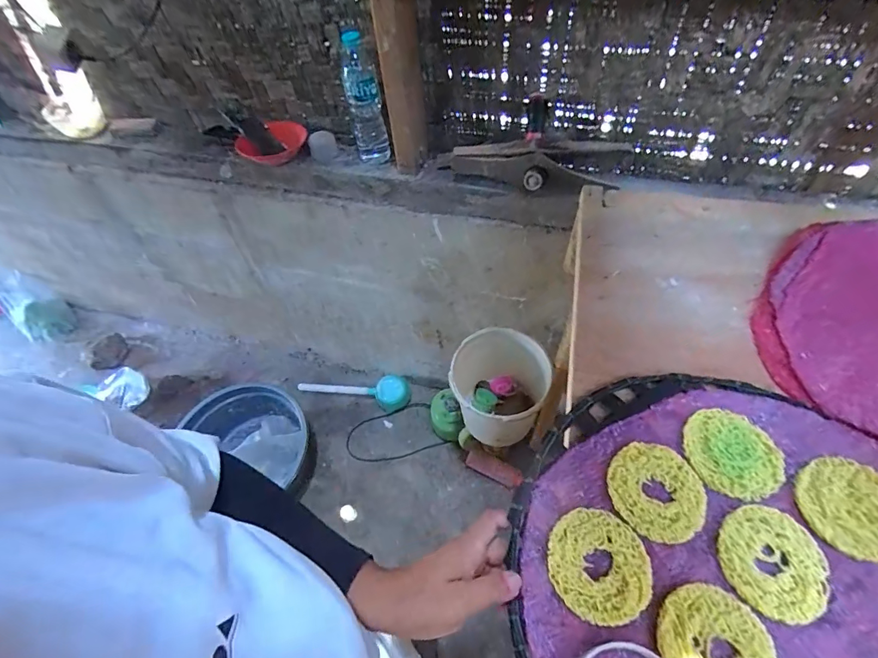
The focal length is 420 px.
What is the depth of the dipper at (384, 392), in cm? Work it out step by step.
Edges: (298, 390), (411, 390)
Real size ≈ 37.8 cm
Apparent size = 411 − 298 = 113 px
Depth = focal length × real size / apparent size = 420 × 37.8 / 113 = 140.5 cm
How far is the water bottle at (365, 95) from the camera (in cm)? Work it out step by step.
Edges: (348, 27), (377, 163)
Real size ≈ 27.6 cm
Apparent size = √((377 − 348)² + (163 − 27)²) = 139 px
Depth = focal length × real size / apparent size = 420 × 27.6 / 139 = 83.4 cm
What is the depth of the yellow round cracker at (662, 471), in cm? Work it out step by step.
Edges: (656, 443), (657, 543)
Real size ≈ 8.7 cm
Apparent size = √((657 − 656)² + (543 − 443)²) = 100 px
Depth = focal length × real size / apparent size = 420 × 8.7 / 100 = 36.5 cm
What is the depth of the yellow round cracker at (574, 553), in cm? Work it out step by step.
Edges: (599, 509), (599, 626)
Real size ≈ 9.5 cm
Apparent size = 626 − 509 = 117 px
Depth = focal length × real size / apparent size = 420 × 9.5 / 117 = 34.1 cm
